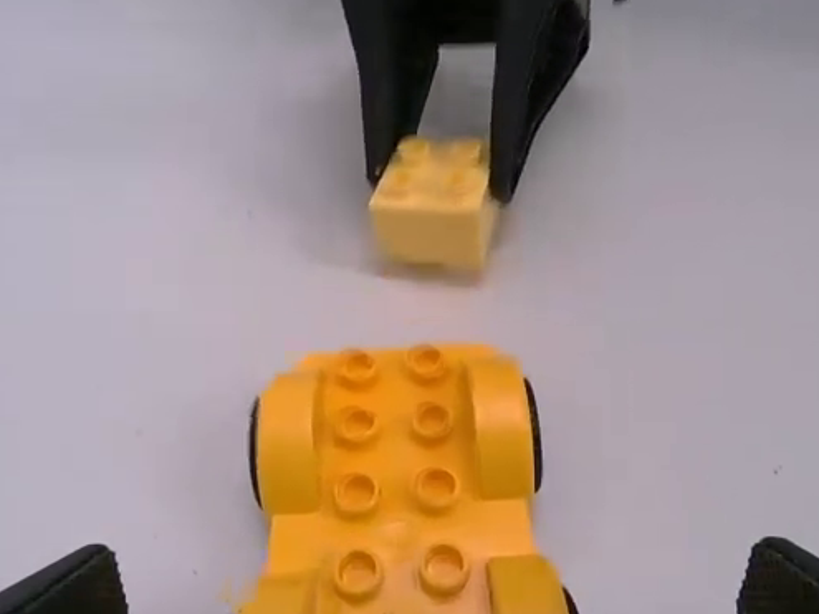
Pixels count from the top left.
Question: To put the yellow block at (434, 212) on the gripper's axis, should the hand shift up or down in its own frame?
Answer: Up.

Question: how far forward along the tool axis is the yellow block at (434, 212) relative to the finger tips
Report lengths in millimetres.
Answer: 108 millimetres.

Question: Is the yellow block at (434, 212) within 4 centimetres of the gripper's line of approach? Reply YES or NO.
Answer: YES.

